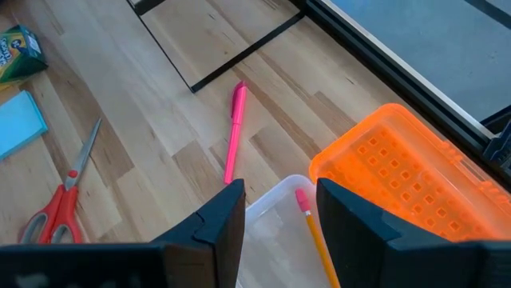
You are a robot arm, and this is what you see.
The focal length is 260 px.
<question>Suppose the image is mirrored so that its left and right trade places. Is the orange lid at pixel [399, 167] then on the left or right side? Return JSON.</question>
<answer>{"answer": "left"}</answer>
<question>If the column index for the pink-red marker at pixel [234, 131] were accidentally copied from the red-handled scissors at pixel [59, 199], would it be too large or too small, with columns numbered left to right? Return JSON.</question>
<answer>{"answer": "too small"}</answer>
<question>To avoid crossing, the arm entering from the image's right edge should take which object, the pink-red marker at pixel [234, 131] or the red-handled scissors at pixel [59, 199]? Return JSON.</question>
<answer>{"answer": "the pink-red marker"}</answer>
